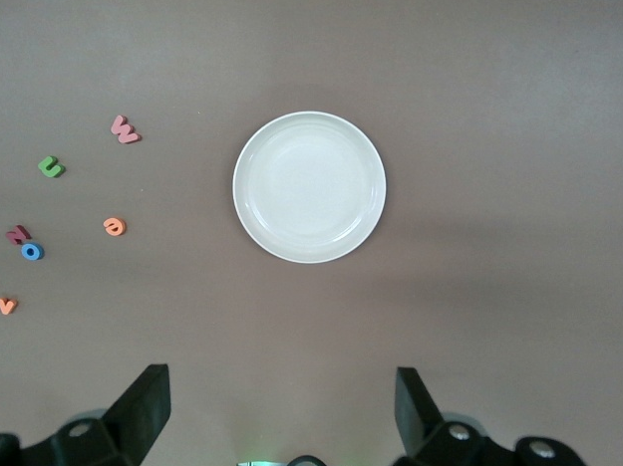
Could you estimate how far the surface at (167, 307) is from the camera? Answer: approx. 22.7 inches
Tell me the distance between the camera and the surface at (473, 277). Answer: approx. 21.9 inches
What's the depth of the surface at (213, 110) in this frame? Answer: approx. 19.7 inches
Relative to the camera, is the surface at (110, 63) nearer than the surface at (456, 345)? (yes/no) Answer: yes
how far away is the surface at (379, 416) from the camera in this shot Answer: approx. 24.5 inches
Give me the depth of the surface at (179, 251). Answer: approx. 21.7 inches
